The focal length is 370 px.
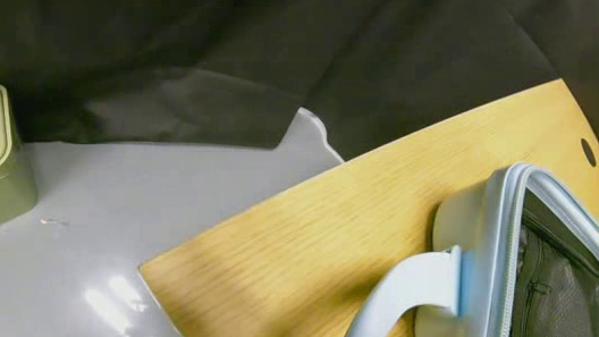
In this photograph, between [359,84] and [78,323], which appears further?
[359,84]

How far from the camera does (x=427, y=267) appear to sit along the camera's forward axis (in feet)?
0.450

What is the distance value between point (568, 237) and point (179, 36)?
0.643 metres

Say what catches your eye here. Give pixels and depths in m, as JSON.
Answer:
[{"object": "wooden table", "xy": [298, 245], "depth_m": 0.168}, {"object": "suitcase lid", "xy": [486, 278], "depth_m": 0.126}]

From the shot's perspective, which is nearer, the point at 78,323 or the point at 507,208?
the point at 507,208

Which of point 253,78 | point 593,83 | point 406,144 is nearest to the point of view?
point 406,144

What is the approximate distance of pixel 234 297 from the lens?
0.473 feet

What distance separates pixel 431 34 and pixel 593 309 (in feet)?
2.240

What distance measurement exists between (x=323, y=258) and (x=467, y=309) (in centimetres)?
7.4

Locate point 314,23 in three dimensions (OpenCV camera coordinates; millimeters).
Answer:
(22, -343, 698)

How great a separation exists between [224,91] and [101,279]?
1.740ft

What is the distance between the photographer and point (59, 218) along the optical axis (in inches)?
27.01

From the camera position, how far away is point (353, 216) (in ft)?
0.617

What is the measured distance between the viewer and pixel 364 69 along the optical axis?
0.853 meters

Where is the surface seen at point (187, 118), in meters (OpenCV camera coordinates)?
(-0.257, -0.138, 0.810)

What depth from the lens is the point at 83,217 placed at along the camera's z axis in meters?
0.710

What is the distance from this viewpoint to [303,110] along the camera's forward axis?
1070 millimetres

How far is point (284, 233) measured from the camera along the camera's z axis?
0.548ft
